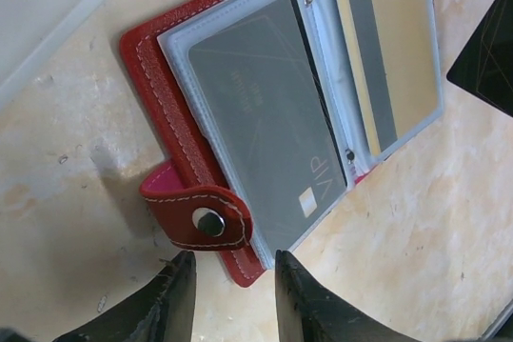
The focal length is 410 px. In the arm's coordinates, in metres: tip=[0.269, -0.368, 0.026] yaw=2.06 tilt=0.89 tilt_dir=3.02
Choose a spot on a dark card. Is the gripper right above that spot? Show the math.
Dark card: at (251, 60)
Spot straight below the gripper: (216, 253)
Gap right in the picture: about 0.006 m
Gap up in the picture: about 0.071 m
Picture right, in the arm's axes = (cos(yaw), sin(yaw)) = (cos(2.06), sin(2.06)) = (-0.470, 0.883)
Picture up, in the arm's axes = (-sin(yaw), cos(yaw)) = (-0.883, -0.470)
Move = gap right * picture right + gap up * picture up = 0.006 * (-0.470, 0.883) + 0.071 * (-0.883, -0.470) = (-0.066, -0.028) m
New position = tip + move = (0.269, -0.368) + (-0.066, -0.028) = (0.203, -0.396) m
Distance to move = sqrt((-0.066)^2 + (-0.028)^2) = 0.072 m
Lined up (within 0.02 m)? 0.072 >= 0.02, so no
